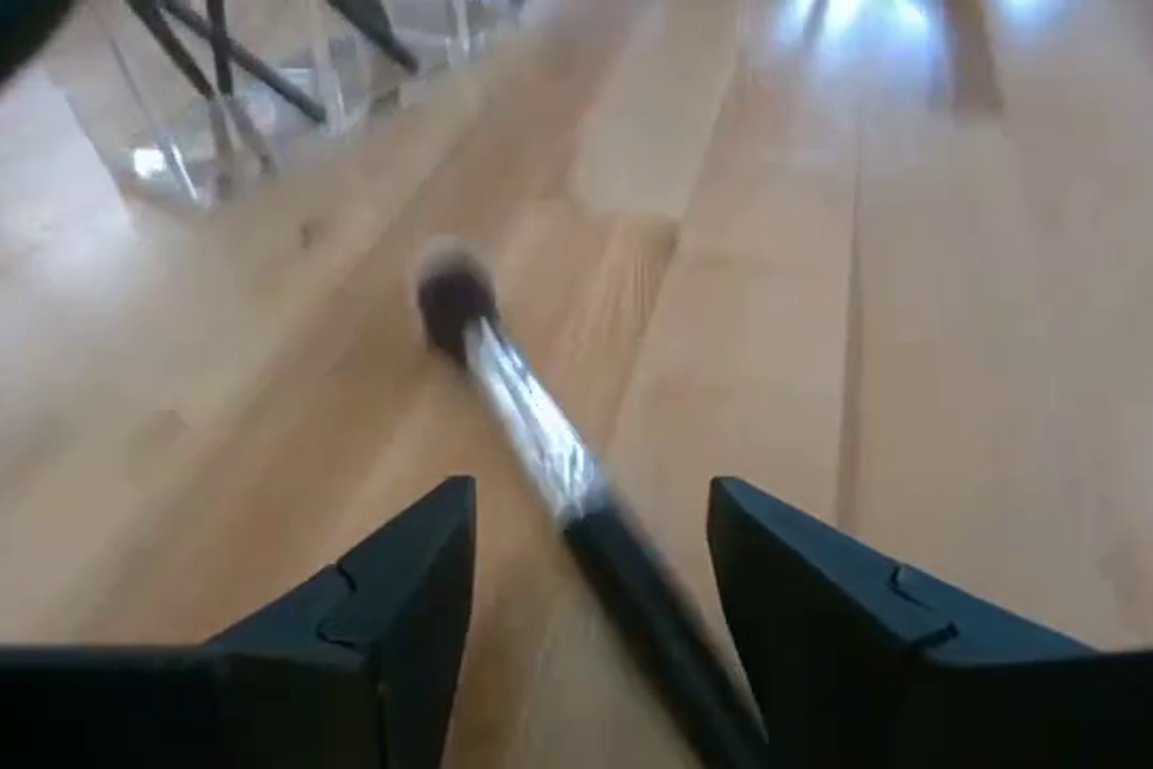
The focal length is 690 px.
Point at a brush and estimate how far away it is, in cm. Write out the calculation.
Pixel: (530, 436)
Edges: (562, 536), (620, 499)
Apparent span = √((620 - 562)² + (536 - 499)²) = 69 px
Actual span ≈ 1.3 cm
Distance from the camera = focal length · actual span / apparent span = 690 · 1.3 / 69 = 13.0 cm
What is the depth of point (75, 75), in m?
0.300
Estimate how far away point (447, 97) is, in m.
0.261
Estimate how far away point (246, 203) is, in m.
0.216
